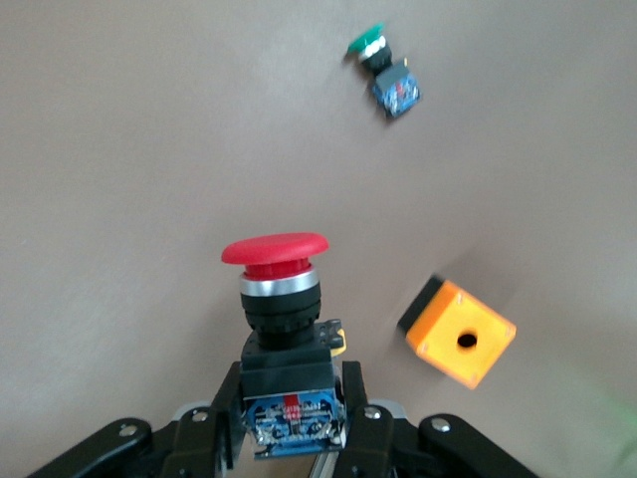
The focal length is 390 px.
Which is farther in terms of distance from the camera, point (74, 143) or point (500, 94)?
point (500, 94)

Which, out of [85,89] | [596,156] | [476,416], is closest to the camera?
[85,89]

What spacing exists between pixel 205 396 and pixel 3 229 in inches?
10.27

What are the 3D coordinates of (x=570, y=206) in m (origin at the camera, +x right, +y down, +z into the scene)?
(0.280, -0.038, 0.428)

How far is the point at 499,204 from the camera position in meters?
0.417

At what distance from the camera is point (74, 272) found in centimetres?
38.1

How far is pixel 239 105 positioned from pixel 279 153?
0.059 meters

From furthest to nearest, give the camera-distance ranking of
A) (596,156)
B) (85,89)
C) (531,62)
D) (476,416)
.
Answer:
(476,416), (596,156), (531,62), (85,89)

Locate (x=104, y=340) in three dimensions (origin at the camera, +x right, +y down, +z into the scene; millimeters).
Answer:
(-226, 104, 398)

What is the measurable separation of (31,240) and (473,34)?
480 millimetres

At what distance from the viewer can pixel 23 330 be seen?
1.268 ft

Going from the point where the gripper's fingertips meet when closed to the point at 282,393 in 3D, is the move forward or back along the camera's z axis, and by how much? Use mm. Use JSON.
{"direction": "back", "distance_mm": 26}

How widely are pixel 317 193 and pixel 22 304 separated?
1.034 feet

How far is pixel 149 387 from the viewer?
41.3 centimetres

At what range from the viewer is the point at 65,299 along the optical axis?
38.5 cm

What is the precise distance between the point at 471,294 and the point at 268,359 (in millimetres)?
351

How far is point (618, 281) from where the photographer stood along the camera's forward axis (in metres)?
0.453

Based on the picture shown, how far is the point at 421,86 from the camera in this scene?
0.385 metres

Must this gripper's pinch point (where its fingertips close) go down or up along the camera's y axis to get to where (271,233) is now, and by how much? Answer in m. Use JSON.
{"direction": "up", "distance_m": 0.067}

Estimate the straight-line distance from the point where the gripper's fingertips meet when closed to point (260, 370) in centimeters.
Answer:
3.0

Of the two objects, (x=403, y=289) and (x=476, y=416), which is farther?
(x=476, y=416)

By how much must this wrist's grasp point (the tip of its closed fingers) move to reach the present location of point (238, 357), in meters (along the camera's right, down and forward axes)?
(-0.079, 0.067, 0.253)

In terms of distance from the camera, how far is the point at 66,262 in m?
0.379

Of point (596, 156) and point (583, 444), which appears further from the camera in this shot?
point (583, 444)

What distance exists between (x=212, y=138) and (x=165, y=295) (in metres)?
0.166

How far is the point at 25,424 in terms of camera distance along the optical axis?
1.326 feet

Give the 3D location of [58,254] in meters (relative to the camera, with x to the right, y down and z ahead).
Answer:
(-0.259, 0.014, 0.377)
